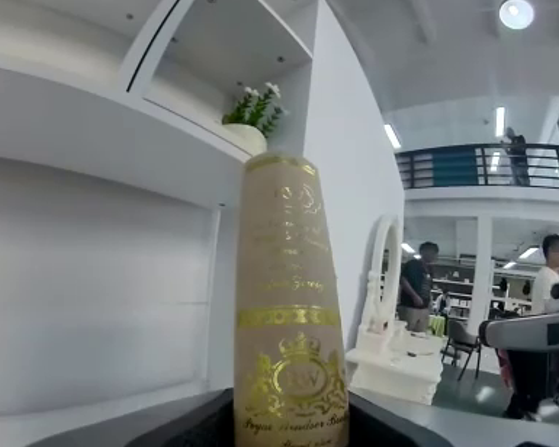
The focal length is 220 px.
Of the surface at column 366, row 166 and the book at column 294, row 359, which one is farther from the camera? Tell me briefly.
It would be the surface at column 366, row 166.

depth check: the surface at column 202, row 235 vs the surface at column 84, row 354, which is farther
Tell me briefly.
That would be the surface at column 202, row 235.

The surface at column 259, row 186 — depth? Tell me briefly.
About 108 millimeters from the camera.

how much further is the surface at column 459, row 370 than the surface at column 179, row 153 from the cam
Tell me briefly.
Depth difference is 1992 millimeters.

